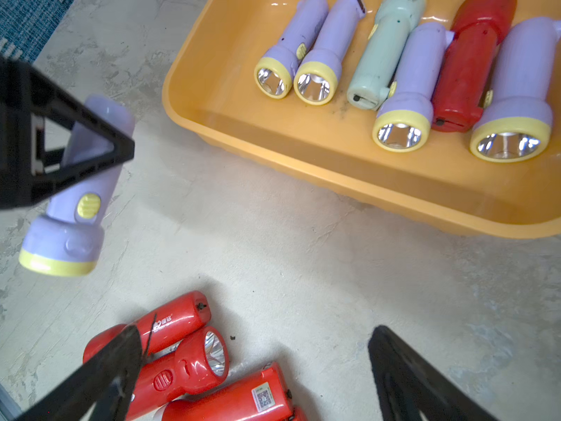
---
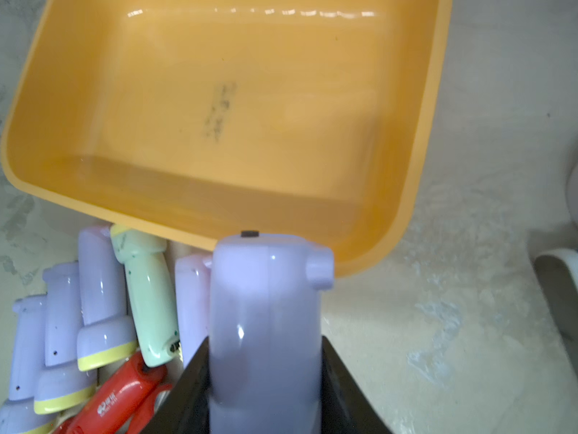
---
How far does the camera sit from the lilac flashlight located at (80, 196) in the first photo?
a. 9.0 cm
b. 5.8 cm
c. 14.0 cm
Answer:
c
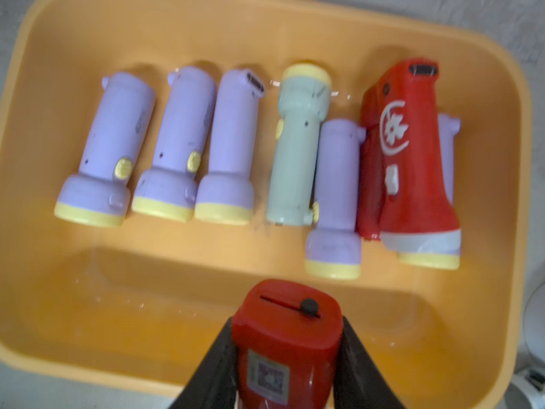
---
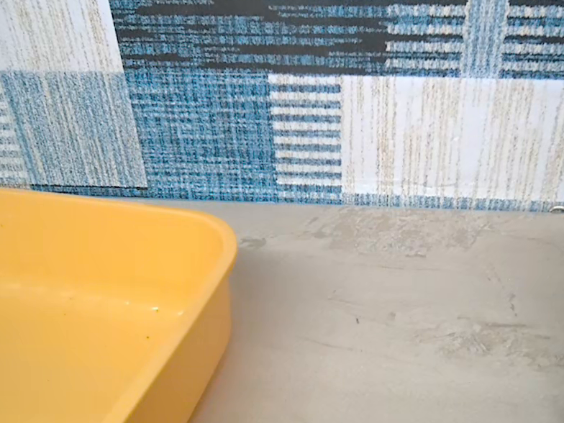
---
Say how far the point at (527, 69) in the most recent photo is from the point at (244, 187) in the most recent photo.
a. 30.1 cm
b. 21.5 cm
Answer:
a
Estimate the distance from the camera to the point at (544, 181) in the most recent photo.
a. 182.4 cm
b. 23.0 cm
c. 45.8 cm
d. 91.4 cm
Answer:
c
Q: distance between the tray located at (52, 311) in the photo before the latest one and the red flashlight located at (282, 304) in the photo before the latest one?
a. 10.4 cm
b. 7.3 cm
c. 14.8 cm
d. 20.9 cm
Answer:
d
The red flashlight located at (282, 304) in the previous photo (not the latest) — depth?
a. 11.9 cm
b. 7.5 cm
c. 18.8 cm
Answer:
b
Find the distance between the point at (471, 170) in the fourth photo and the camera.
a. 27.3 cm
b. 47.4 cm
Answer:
b
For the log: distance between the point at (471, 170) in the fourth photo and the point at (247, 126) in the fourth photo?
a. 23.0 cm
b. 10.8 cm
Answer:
a
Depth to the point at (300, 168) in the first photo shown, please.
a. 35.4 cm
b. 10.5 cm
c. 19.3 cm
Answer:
c
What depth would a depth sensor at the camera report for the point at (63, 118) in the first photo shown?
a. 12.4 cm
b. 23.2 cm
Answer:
a
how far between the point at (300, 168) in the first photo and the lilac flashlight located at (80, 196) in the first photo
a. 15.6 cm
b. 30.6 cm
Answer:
a
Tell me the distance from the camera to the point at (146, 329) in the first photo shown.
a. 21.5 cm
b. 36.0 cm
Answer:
a
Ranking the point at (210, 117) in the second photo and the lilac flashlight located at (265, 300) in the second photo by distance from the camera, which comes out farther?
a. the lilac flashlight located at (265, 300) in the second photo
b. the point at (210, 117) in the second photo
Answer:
b
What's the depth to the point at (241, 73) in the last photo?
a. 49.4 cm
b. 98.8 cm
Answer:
a
